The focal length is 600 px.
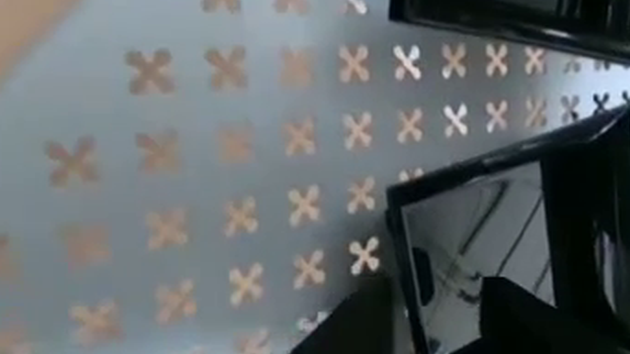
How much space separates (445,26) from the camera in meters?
0.095

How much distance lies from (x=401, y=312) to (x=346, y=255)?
0.017 meters

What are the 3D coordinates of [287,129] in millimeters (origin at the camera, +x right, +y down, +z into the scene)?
(-4, -7, 95)

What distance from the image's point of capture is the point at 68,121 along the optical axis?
0.081 m

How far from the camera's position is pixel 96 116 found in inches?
3.24

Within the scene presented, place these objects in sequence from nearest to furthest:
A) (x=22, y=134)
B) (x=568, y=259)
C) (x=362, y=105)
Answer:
(x=22, y=134) < (x=362, y=105) < (x=568, y=259)

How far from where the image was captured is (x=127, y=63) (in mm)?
84

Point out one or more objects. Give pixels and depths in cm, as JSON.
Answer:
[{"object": "square plate", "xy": [585, 215], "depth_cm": 13.0}]

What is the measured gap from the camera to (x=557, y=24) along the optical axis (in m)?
0.106

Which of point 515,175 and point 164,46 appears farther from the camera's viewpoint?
point 515,175

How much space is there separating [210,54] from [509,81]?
6.0 cm

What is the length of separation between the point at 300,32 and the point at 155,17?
22 mm

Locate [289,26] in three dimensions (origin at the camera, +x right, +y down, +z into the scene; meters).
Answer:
(-0.004, -0.023, 0.094)

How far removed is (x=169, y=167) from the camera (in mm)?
87

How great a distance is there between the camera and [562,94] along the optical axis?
0.406ft

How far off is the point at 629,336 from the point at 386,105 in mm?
84

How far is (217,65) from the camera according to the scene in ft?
0.293

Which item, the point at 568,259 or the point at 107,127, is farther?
the point at 568,259
